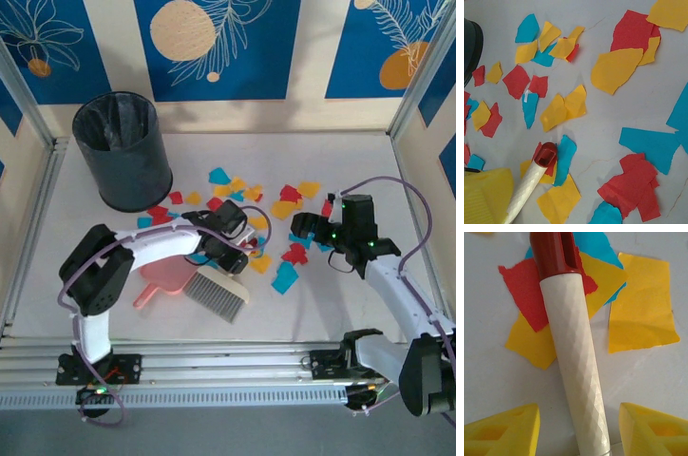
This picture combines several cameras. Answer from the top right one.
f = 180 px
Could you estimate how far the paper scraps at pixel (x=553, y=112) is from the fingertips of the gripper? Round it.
That's about 21 cm.

